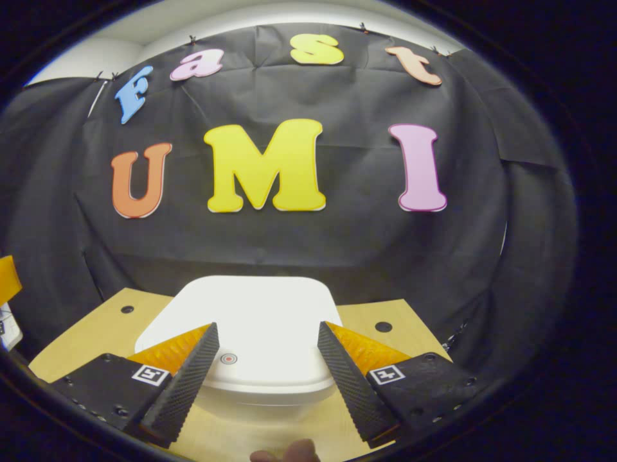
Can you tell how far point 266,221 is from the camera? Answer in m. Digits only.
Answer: 0.553
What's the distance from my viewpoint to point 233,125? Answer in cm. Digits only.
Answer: 49.9
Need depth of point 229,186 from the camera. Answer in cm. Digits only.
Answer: 53.2
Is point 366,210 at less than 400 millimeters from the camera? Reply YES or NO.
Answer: NO
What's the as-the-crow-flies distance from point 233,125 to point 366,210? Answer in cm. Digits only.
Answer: 47.1
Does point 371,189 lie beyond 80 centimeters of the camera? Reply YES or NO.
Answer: NO
